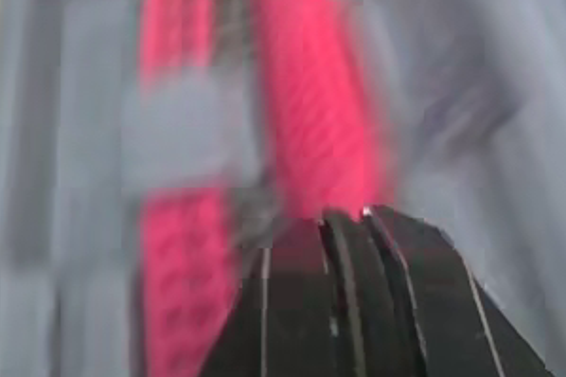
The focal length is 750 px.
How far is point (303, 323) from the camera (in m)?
0.069
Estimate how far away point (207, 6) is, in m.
0.158
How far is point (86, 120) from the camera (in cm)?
15.9
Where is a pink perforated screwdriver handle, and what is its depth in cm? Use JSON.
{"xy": [317, 105], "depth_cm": 13.6}
